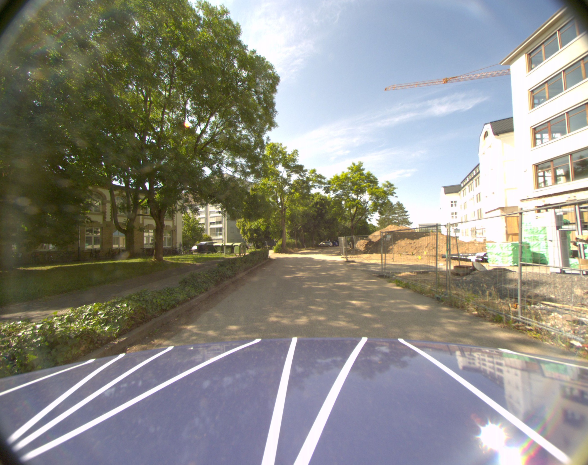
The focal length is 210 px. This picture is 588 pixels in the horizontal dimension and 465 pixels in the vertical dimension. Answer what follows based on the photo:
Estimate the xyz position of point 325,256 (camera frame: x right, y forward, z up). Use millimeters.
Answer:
(3250, 22044, -2328)

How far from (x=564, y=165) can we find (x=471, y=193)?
39.9 metres

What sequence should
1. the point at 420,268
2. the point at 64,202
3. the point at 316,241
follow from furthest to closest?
the point at 316,241 > the point at 420,268 > the point at 64,202

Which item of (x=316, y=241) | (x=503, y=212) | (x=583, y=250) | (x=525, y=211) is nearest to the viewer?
(x=583, y=250)

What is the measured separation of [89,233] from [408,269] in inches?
1233

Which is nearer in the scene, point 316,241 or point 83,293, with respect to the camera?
point 83,293

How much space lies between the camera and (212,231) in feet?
186

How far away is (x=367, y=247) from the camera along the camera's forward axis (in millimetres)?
29135

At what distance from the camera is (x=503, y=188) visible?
101 ft

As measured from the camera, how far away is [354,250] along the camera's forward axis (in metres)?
25.8

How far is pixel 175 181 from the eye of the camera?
6.70 m

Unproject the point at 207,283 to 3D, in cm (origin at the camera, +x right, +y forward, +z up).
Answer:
(-267, 625, -148)

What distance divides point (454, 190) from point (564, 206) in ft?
200

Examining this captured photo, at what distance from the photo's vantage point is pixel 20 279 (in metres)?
8.92

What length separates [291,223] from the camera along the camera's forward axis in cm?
3274

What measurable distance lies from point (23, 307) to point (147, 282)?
9.91ft

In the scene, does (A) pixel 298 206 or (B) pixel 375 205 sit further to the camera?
(A) pixel 298 206

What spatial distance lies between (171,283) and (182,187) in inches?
142

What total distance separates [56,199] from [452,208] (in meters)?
88.5

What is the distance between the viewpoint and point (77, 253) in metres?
19.0

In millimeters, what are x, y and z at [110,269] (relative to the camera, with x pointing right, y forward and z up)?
(-10101, 11267, -1892)

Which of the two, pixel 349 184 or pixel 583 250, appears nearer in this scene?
pixel 583 250

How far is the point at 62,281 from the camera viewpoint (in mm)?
8106
